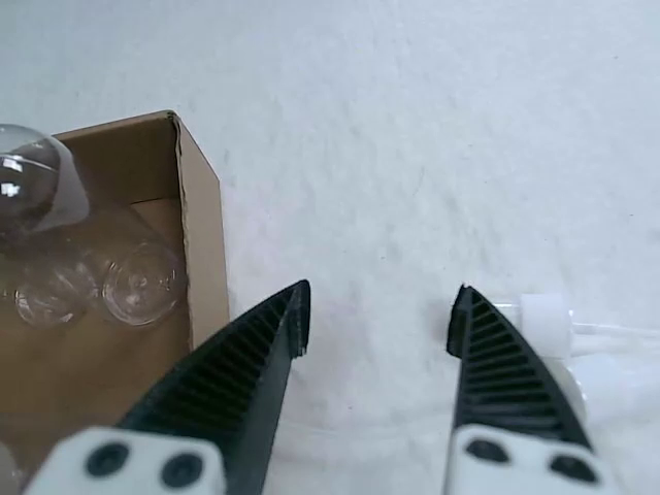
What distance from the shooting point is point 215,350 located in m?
0.10

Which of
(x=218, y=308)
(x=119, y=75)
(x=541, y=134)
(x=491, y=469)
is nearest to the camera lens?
(x=491, y=469)

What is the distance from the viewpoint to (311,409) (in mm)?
182

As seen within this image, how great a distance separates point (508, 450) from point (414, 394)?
0.11 meters

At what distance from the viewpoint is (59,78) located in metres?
0.28

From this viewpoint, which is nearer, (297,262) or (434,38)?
(297,262)

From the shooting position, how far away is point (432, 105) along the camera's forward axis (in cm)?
23.7

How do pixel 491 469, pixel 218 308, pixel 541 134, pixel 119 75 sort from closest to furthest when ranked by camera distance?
pixel 491 469 → pixel 218 308 → pixel 541 134 → pixel 119 75

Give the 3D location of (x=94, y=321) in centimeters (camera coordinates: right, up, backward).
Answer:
(-11.1, -3.3, -20.9)

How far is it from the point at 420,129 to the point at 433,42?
58 millimetres

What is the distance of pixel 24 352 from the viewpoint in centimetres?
20.7

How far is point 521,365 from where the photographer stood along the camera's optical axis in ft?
0.32

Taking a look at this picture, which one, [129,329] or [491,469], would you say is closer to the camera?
[491,469]

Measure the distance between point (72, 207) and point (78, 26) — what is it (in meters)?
0.22

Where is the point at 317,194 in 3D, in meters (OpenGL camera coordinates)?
(-0.012, 0.026, -0.223)

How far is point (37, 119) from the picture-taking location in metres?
0.26

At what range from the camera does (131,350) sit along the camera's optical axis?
0.669ft

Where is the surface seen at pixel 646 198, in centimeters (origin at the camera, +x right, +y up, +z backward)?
(13.3, 2.2, -20.5)

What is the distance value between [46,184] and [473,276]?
15.6 centimetres

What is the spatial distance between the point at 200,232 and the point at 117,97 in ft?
0.44

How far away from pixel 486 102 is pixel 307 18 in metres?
0.12

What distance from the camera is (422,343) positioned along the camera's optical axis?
189 millimetres

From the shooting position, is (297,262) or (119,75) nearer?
(297,262)
